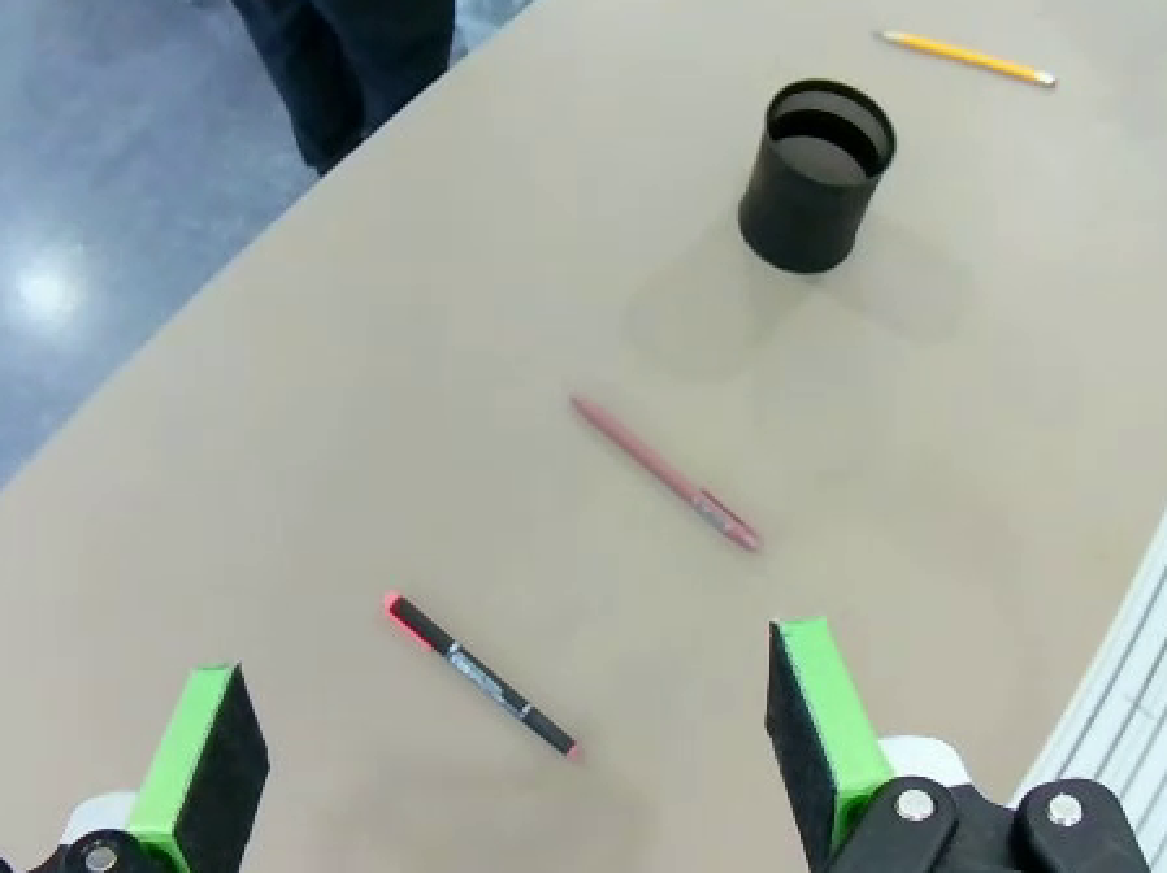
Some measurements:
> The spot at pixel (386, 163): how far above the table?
0.0 cm.
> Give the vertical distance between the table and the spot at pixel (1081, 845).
42.9 cm.
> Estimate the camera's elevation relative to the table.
52.4 cm.
